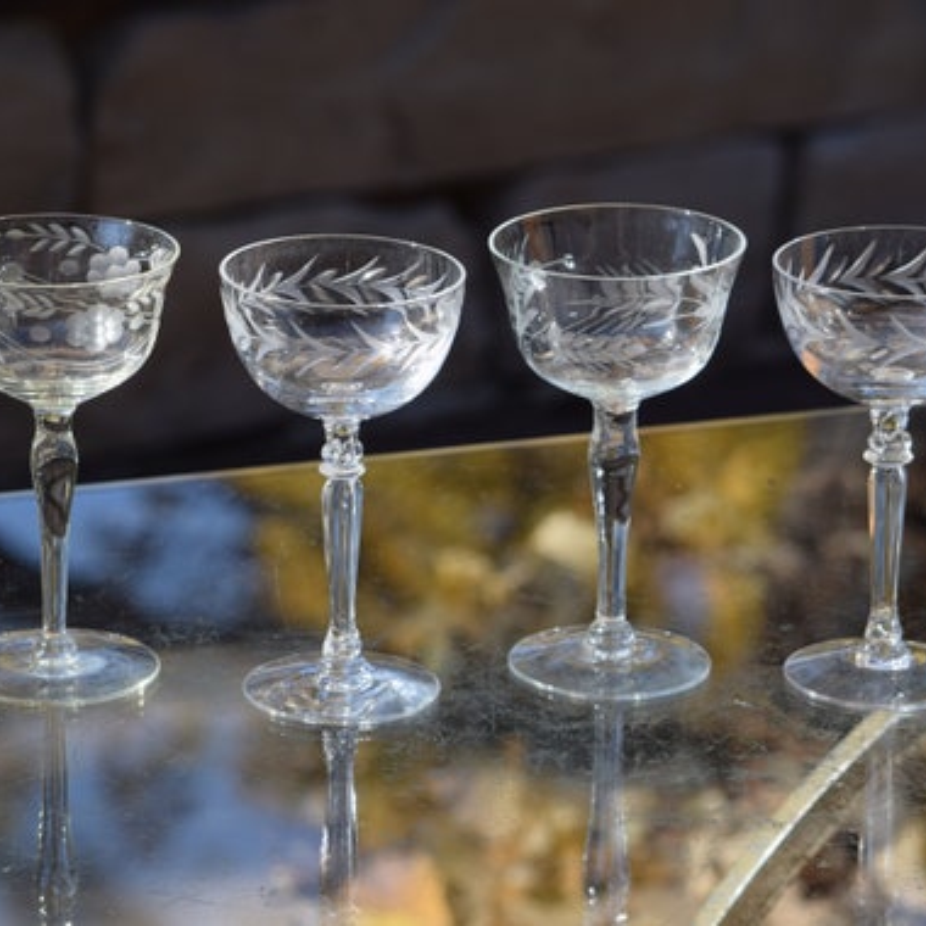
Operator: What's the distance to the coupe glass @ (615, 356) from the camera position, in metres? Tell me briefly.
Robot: Depth: 1.31 m.
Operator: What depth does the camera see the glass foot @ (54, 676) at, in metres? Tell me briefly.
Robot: 1.34 m or so.
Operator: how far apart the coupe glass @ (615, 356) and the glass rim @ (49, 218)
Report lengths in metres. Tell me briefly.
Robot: Around 0.20 m.
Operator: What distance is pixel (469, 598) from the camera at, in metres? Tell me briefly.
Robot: That's 1.41 m.
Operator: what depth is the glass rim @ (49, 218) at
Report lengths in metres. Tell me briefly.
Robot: It's about 1.35 m away.
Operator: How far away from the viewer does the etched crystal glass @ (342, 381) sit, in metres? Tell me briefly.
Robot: Roughly 1.29 m from the viewpoint.
